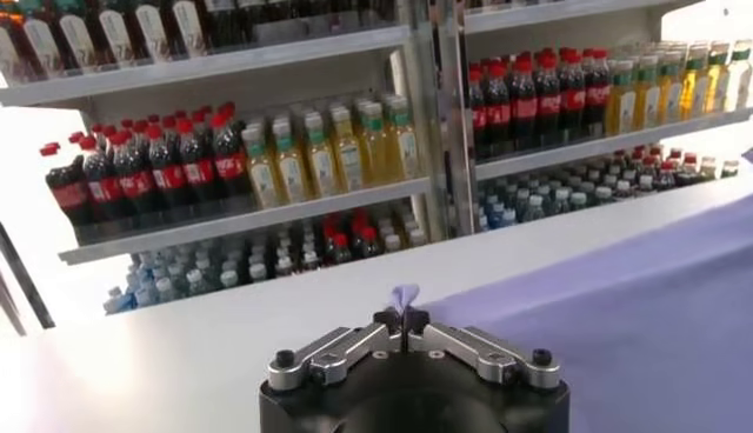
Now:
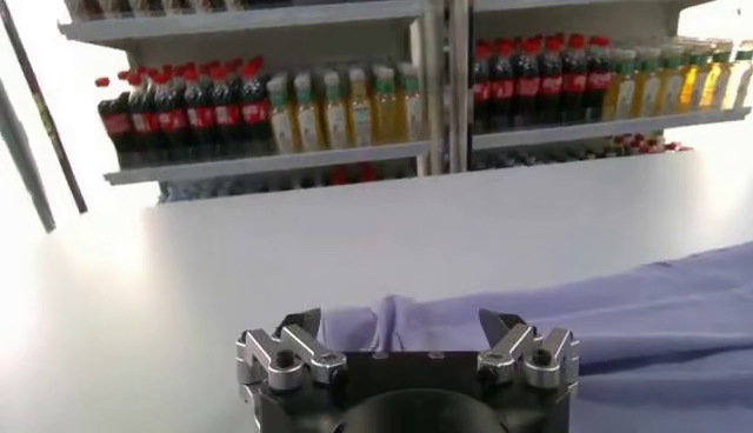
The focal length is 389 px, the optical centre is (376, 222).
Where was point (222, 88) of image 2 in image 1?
[191, 143]
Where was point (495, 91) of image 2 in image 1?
[492, 116]
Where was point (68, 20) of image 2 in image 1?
[4, 84]
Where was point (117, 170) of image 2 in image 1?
[75, 247]
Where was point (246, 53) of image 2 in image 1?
[214, 101]
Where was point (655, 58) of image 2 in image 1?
[653, 66]
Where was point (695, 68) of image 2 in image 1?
[694, 73]
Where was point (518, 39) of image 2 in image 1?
[505, 58]
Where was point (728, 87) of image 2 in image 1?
[729, 89]
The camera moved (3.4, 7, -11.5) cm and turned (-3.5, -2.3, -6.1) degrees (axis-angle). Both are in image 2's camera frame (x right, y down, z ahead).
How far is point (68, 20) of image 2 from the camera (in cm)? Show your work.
In image 1: (4, 84)
Lens distortion: small
With the camera's turn undone = (4, 84) rotated by (3.5, 2.3, 6.1) degrees = (41, 24)
Shift in x = 41 - 68 = -27 px
Pixels from centre = 41 - 376 = -335 px
Depth = (focal length · move right - pixels from centre · move ahead) / shift = (389 · 3.4 - (-335) · (-11.5)) / (-27) = (1322.6 - 3852.5) / (-27) = -2529.9 / (-27) = 93.7 cm
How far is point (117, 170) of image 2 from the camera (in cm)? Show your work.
In image 1: (75, 247)
Lens distortion: small
With the camera's turn undone = (75, 247) rotated by (3.5, 2.3, 6.1) degrees = (99, 193)
Shift in y = 193 - 170 = 23 px
Pixels from centre = 193 - 222 = -29 px
Depth = (focal length · move down - pixels from centre · move ahead) / shift = (389 · 7 - (-29) · (-11.5)) / 23 = (2723 - 333.5) / 23 = 2389.5 / 23 = 103.9 cm
